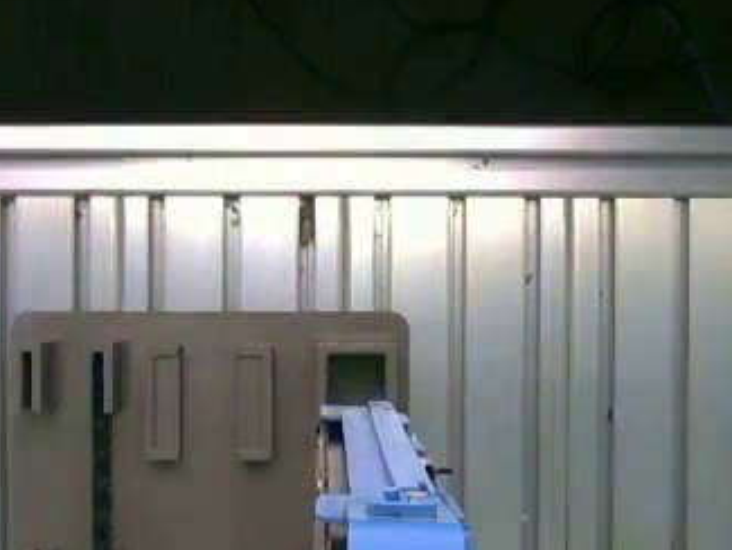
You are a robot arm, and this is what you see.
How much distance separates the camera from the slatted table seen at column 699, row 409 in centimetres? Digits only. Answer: 47.8
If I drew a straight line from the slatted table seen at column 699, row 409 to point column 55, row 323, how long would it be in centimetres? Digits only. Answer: 34.1
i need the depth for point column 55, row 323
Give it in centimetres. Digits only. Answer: 45.8
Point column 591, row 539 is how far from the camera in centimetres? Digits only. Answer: 47.6
